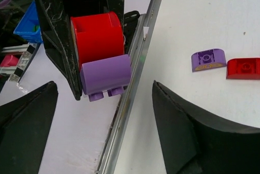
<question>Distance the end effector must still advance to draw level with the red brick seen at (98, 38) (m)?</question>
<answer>0.018 m.</answer>
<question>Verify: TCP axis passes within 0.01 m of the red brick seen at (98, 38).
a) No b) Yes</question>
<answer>a</answer>
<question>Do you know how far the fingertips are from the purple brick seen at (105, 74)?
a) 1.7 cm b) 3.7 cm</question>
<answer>a</answer>
